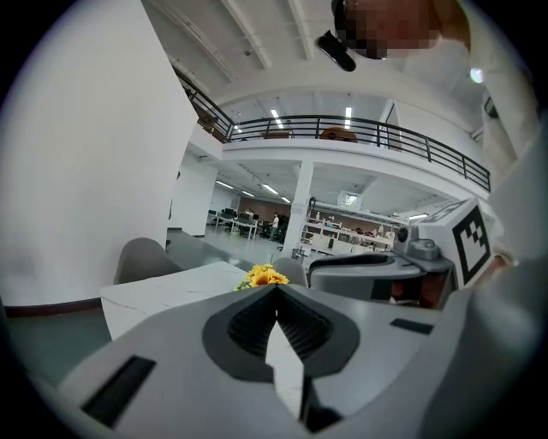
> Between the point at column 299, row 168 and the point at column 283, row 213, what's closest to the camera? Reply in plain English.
Looking at the point at column 299, row 168 and the point at column 283, row 213, what sits nearer the lens is the point at column 299, row 168.
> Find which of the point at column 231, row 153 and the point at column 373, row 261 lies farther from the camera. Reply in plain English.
Given the point at column 231, row 153 and the point at column 373, row 261, the farther one from the lens is the point at column 231, row 153.
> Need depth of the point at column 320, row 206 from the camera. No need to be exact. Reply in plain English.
The point at column 320, row 206 is at a depth of 236 centimetres.
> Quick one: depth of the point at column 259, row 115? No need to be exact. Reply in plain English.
The camera depth at the point at column 259, row 115 is 490 centimetres.
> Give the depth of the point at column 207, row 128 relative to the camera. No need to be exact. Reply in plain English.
In camera coordinates, the point at column 207, row 128 has a depth of 283 centimetres.
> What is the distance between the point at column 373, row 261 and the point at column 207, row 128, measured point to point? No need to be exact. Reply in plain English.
Measured point to point, the point at column 373, row 261 and the point at column 207, row 128 are 417 centimetres apart.
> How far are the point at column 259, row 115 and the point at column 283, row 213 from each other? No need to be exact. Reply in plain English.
The distance of the point at column 259, row 115 from the point at column 283, row 213 is about 464 centimetres.
